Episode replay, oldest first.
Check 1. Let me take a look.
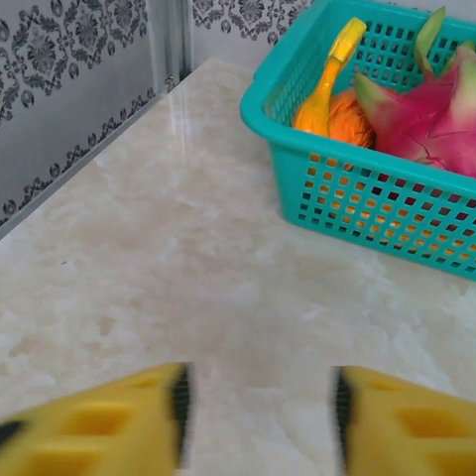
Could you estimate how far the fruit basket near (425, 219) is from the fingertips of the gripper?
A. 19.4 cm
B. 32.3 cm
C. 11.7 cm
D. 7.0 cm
A
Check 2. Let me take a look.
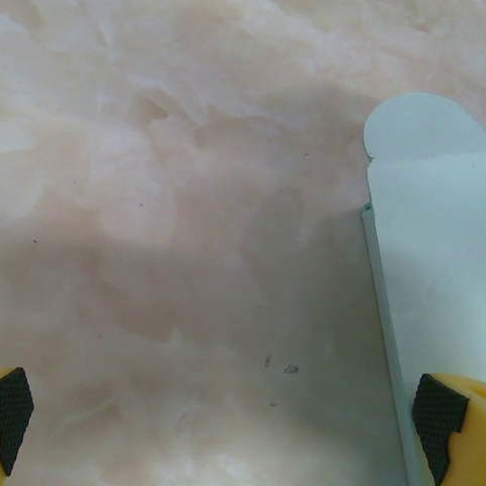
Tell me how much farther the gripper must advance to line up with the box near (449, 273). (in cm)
2.0 cm
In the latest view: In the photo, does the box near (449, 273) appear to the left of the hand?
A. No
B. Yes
A
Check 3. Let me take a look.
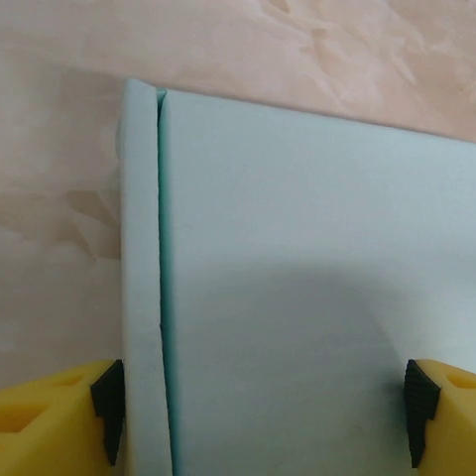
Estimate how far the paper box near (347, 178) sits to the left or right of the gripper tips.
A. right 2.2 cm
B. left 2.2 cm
A
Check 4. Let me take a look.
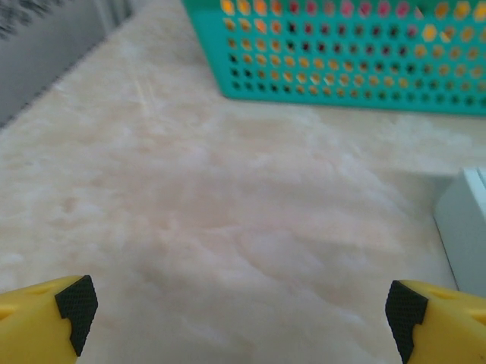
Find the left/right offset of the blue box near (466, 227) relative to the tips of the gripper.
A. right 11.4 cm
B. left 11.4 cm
A
